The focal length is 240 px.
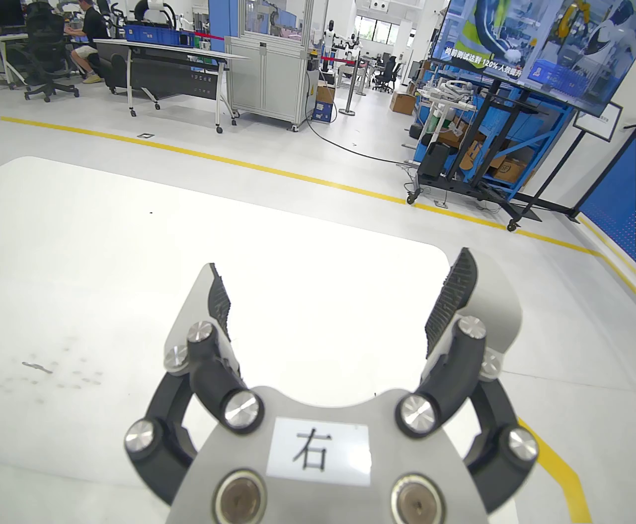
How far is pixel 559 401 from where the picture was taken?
38.12 inches

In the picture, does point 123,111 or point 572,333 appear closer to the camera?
point 572,333

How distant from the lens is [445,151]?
2.00 m

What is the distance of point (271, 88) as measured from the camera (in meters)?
2.85

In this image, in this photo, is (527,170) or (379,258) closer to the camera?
(379,258)

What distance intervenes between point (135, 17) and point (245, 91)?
1656mm

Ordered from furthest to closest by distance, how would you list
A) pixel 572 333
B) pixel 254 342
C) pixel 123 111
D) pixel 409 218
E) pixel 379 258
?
pixel 123 111
pixel 409 218
pixel 572 333
pixel 379 258
pixel 254 342

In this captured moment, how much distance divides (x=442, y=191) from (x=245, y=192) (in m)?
1.91

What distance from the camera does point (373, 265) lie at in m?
0.43

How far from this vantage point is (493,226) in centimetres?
203.1

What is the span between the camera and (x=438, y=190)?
240.5cm

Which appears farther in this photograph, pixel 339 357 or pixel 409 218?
pixel 409 218

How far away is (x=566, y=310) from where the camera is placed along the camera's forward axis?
1400 mm

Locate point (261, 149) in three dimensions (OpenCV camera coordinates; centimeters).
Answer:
(-62.4, -105.7, 245.1)

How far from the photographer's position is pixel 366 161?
2.66 m

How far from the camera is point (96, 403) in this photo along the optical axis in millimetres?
216

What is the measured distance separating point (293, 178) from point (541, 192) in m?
2.34

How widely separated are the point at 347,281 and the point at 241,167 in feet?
6.64

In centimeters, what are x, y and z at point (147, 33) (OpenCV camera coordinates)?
(-172.7, -214.5, 212.2)

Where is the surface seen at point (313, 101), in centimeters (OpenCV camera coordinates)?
(-11.1, -218.9, 345.3)

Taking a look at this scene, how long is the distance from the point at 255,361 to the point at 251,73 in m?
3.45

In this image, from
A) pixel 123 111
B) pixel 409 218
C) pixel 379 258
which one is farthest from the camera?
pixel 123 111

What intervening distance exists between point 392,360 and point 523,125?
277.0 cm
